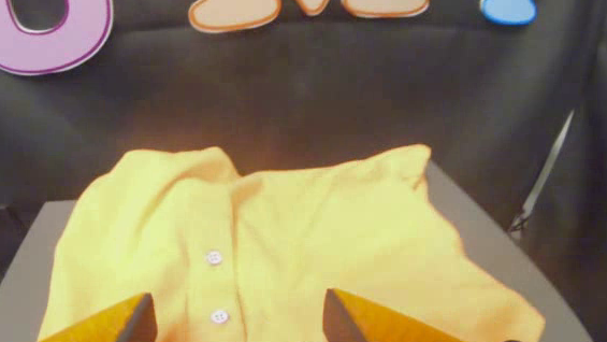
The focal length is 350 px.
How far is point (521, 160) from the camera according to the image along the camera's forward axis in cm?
70.0

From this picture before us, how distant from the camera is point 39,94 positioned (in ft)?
1.35

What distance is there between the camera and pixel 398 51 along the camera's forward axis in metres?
0.49

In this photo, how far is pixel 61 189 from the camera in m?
0.52

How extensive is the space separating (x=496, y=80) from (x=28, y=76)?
782mm

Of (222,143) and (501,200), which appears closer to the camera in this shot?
(222,143)

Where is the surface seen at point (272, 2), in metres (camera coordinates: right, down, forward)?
(-0.033, -0.252, 0.413)

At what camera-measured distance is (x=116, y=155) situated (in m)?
0.51

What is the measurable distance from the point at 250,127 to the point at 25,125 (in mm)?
376

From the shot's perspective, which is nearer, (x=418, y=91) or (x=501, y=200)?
(x=418, y=91)

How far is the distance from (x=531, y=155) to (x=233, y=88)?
2.232 ft

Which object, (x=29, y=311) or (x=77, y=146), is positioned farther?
(x=77, y=146)

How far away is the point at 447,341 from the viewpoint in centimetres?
9.9

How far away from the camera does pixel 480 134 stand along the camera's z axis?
624mm

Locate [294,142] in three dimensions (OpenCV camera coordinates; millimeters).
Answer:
(-13, -51, 556)

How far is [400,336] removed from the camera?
0.350ft

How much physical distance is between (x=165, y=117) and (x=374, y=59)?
32.6 centimetres

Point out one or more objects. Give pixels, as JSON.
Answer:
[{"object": "yellow polo shirt", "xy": [257, 262]}]
